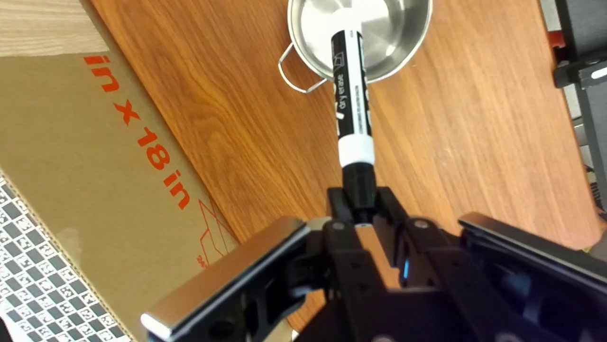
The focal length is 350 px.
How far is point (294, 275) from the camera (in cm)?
11.5
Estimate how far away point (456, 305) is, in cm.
8.0
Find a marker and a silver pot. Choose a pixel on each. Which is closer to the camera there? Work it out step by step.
Marker: pixel (354, 140), depth ≈ 17.3 cm
Silver pot: pixel (395, 19), depth ≈ 29.3 cm
Comparison: 17.3 < 29.3
Closer: marker
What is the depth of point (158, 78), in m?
0.34
